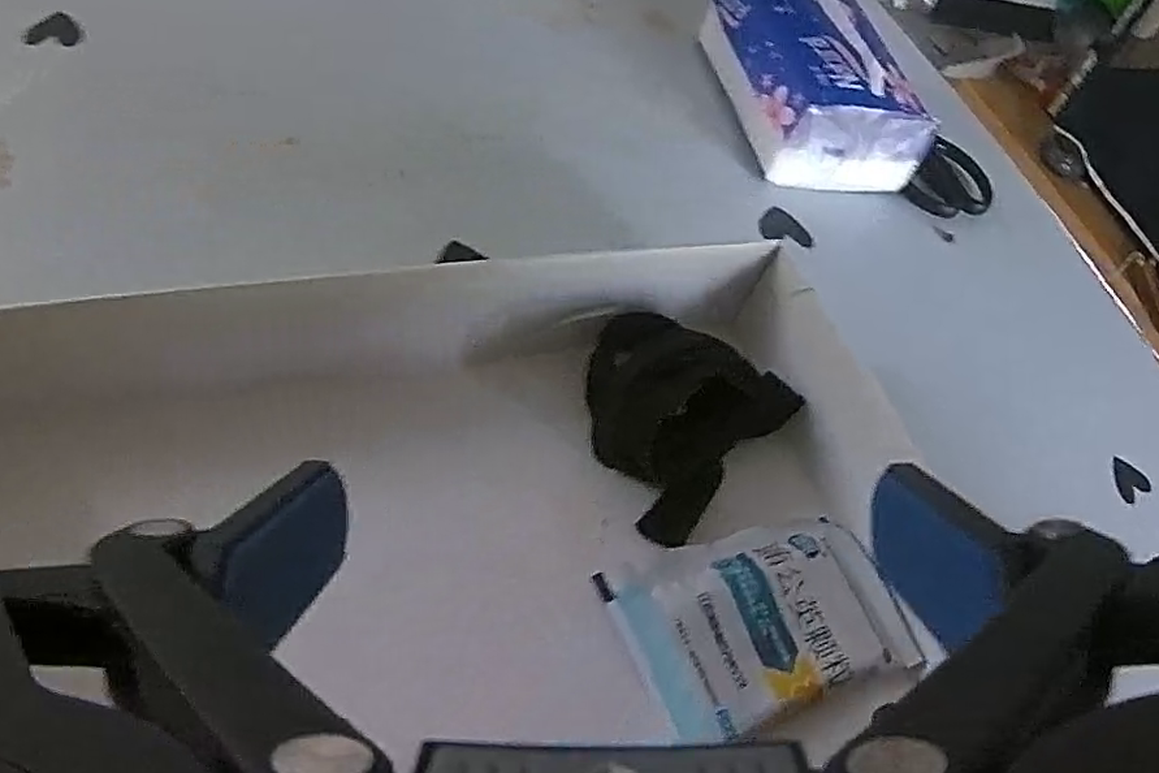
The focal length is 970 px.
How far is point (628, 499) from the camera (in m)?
0.326
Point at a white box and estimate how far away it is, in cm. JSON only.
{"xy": [22, 427], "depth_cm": 26.5}
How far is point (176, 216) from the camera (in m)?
0.347
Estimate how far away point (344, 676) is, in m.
0.253
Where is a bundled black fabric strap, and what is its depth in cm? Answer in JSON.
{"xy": [673, 397], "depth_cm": 31.9}
